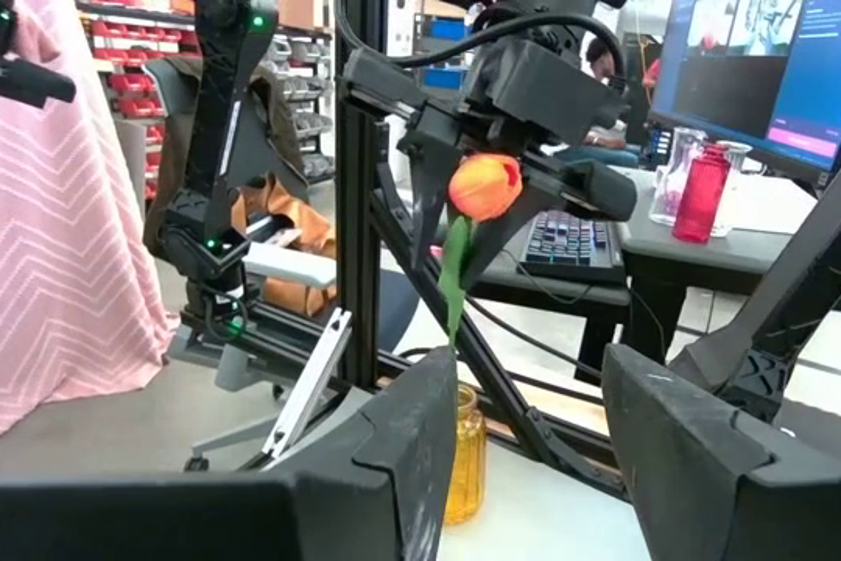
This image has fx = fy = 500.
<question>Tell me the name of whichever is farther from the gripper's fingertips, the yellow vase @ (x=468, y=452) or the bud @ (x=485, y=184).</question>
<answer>the yellow vase</answer>
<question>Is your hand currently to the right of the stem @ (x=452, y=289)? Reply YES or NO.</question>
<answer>YES</answer>
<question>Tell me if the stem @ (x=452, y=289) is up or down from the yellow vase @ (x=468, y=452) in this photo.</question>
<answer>up</answer>
